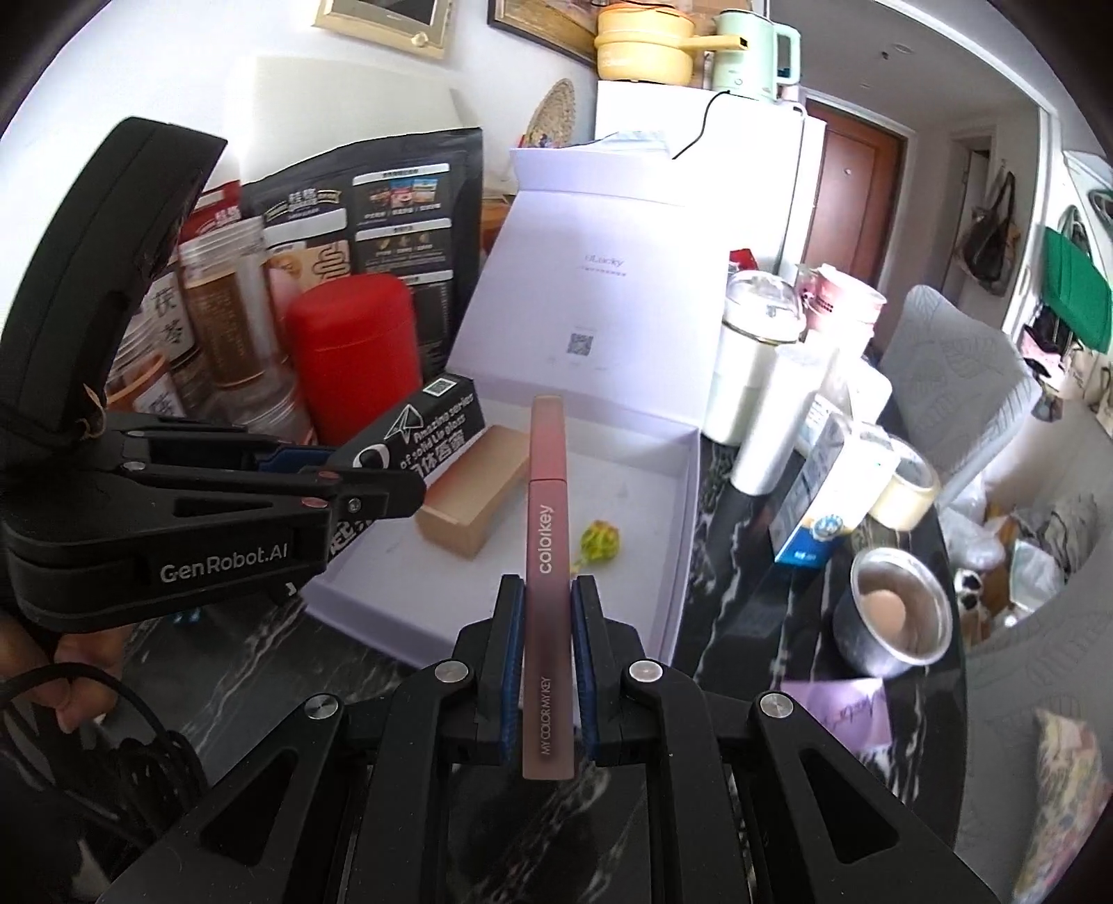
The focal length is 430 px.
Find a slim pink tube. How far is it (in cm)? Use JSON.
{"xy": [546, 501], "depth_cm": 13.6}
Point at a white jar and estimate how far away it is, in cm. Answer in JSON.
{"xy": [744, 375], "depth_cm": 33.6}
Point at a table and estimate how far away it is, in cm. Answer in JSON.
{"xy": [751, 556], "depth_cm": 30.1}
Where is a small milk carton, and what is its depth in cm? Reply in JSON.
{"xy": [821, 487], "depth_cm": 24.5}
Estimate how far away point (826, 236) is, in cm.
260.5
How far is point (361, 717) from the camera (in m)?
0.066
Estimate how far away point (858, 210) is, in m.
2.302
